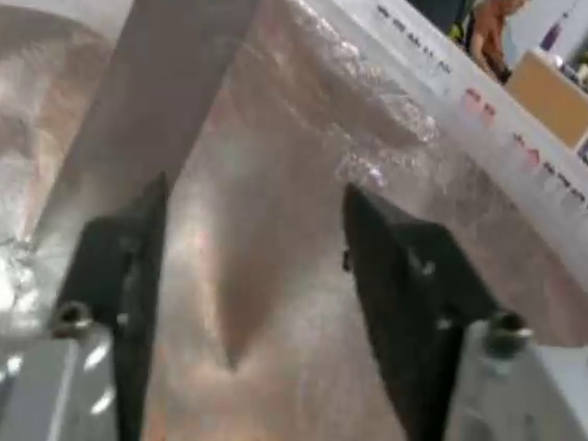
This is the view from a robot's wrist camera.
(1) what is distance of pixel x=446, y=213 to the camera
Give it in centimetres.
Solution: It's about 29.2cm away.
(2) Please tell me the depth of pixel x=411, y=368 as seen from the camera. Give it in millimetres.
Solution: 100mm, roughly.
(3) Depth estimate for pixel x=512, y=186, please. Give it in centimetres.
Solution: That's 27.9cm.
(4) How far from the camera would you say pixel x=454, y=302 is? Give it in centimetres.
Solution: About 9.3cm from the camera.
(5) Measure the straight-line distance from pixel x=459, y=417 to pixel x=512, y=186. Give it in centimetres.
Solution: I get 20.9cm.
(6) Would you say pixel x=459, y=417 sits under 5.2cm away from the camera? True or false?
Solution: false
